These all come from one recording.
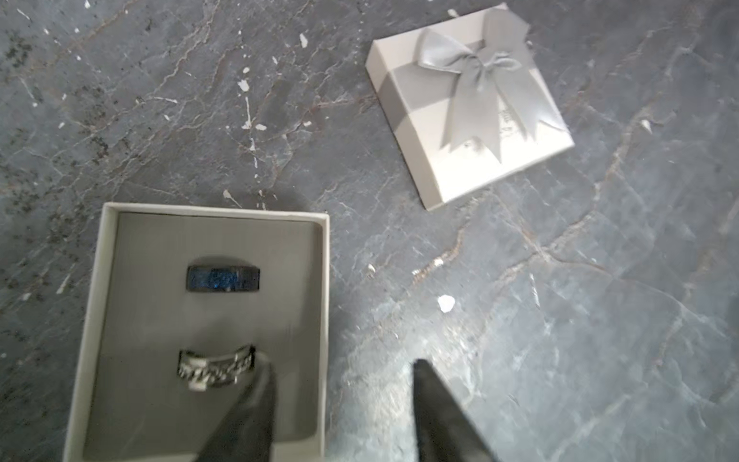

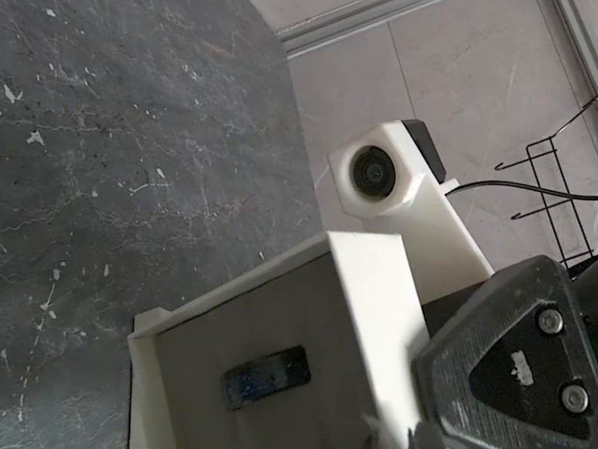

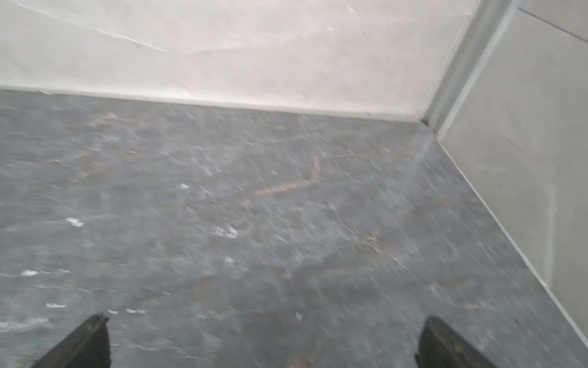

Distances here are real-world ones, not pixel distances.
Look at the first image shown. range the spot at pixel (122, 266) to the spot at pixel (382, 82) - 13.0cm.
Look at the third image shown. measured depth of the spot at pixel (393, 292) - 30.8cm.
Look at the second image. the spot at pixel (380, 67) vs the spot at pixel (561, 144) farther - The spot at pixel (380, 67).
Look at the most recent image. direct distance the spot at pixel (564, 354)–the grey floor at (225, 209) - 32.4cm.
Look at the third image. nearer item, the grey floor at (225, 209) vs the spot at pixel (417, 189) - The grey floor at (225, 209).
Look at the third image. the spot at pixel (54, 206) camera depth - 29.3cm.
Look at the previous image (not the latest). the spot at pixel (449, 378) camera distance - 11.1cm.
